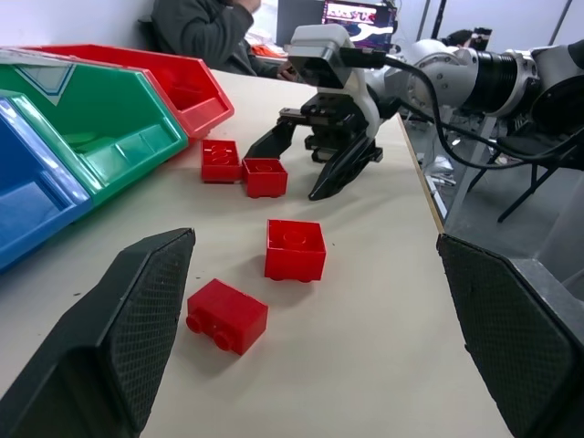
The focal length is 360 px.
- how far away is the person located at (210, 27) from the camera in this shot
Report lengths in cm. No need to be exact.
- Roughly 111 centimeters.
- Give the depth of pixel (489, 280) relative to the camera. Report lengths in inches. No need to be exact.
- Roughly 3 inches.
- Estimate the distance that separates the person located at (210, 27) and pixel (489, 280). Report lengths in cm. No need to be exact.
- Roughly 124 centimeters.
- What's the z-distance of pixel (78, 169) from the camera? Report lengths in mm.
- Roughly 203 millimeters.
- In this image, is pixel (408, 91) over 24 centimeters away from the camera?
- Yep.
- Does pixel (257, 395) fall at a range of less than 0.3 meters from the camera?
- Yep.
